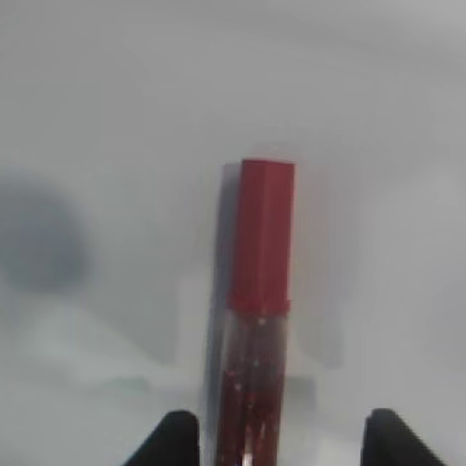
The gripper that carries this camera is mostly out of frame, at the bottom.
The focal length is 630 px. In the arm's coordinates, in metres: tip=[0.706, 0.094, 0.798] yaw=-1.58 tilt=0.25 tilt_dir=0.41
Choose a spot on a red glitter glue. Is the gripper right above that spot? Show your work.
Red glitter glue: pixel (256, 388)
Spot straight below the gripper: (287, 413)
Error right in the image ≈ -0.007 m
Error up in the image ≈ 0.007 m
Image right, in the arm's axes = (cos(yaw), sin(yaw)) = (cos(-1.58), sin(-1.58)) = (-0.009, -1.000)
Image up, in the arm's axes = (-sin(yaw), cos(yaw)) = (1.000, -0.009)
Move = error right × image right + error up × image up = -0.007 × (-0.009, -1.000) + 0.007 × (1.000, -0.009) = (0.007, 0.007) m
Target = tip + move = (0.706, 0.094) + (0.007, 0.007) = (0.713, 0.101) m
Length of the move = √(0.007² + 0.007²) = 0.010 m
Lined up (within 0.02 m)? 0.010 < 0.02, so yes
